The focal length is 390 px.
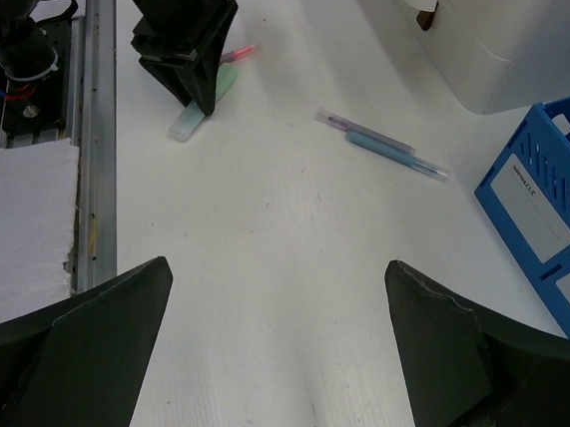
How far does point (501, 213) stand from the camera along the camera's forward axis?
1.201 ft

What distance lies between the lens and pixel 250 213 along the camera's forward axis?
402 mm

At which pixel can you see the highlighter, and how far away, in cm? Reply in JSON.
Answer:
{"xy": [189, 123], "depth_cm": 45.8}

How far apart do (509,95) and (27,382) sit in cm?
49.7

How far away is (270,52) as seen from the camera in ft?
1.719

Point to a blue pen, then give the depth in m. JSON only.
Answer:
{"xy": [380, 148], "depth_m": 0.426}

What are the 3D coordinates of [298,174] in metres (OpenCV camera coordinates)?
(0.015, -0.042, 0.424)

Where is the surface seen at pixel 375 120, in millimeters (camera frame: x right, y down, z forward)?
(106, -109, 458)

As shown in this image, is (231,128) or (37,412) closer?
(37,412)

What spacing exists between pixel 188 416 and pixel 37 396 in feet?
0.888

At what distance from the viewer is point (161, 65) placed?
406 mm

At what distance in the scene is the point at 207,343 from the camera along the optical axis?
339 millimetres

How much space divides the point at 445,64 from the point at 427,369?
0.460 m

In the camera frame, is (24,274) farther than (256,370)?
Yes

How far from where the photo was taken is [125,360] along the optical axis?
0.111 m

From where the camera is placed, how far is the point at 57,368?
0.080 meters

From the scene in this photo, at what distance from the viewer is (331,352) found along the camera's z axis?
0.330 metres

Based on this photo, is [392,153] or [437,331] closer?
[437,331]

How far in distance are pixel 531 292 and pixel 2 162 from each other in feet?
1.880
